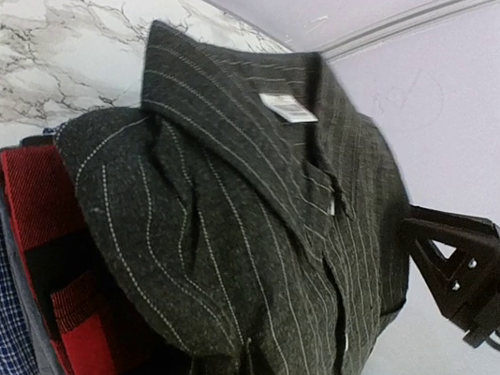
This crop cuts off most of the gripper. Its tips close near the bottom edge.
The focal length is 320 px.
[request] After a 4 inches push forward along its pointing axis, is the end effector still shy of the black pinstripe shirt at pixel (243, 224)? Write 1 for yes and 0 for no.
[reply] 0
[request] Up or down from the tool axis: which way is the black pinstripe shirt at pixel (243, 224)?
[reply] up
